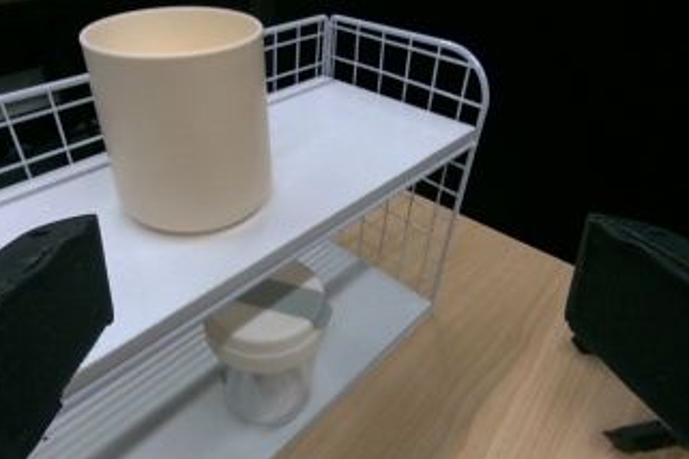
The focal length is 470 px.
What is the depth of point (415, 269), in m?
0.514
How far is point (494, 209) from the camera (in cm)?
98.2
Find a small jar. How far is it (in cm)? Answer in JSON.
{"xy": [267, 354], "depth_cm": 28.0}
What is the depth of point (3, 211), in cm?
25.2
